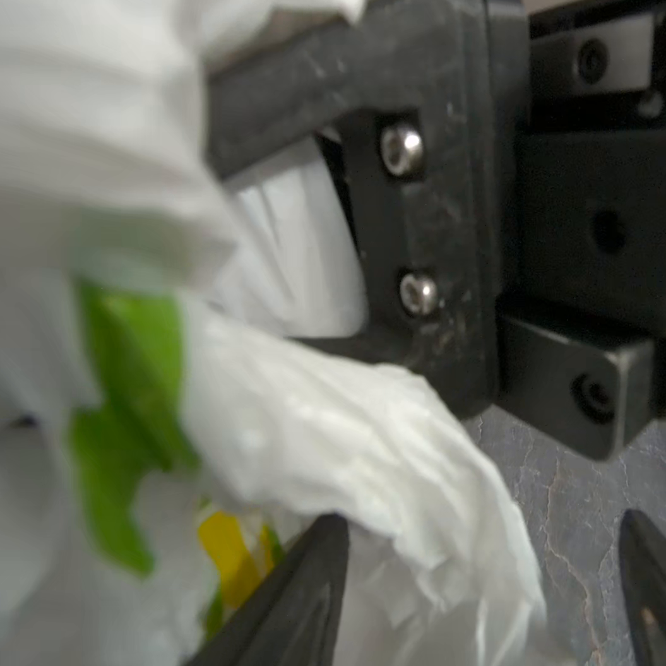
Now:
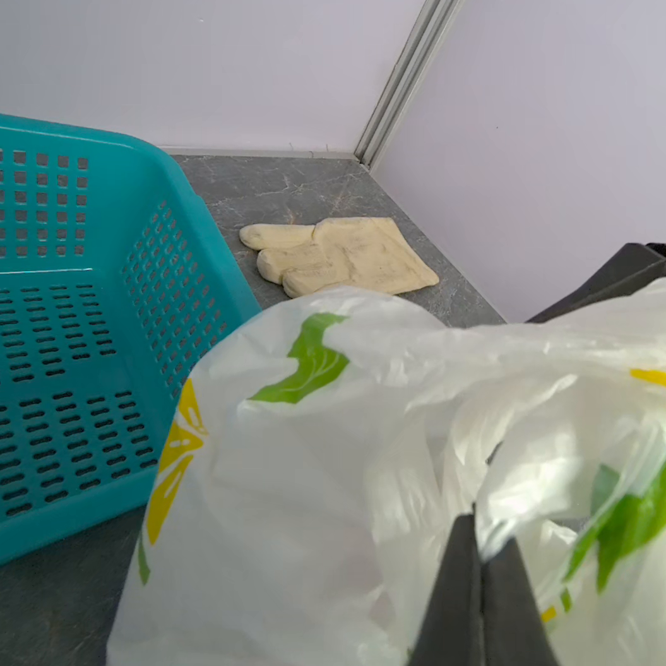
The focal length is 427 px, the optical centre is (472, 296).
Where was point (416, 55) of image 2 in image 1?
hidden
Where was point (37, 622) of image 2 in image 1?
out of view
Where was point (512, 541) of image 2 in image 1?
moved
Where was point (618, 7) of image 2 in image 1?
out of view
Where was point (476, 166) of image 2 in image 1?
hidden
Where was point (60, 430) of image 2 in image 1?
out of view
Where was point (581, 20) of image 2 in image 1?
out of view
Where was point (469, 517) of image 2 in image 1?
moved
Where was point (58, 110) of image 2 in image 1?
out of view
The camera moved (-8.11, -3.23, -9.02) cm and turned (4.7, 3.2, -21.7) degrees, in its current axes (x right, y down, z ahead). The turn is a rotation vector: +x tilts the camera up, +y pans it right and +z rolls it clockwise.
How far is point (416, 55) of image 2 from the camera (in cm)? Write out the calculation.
Same point in image 1: hidden, so can't triangulate
Depth by eye ≈ 71.9 cm
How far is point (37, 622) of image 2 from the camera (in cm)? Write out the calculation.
Same point in image 1: out of view, so can't triangulate
Depth by eye ≈ 21.9 cm
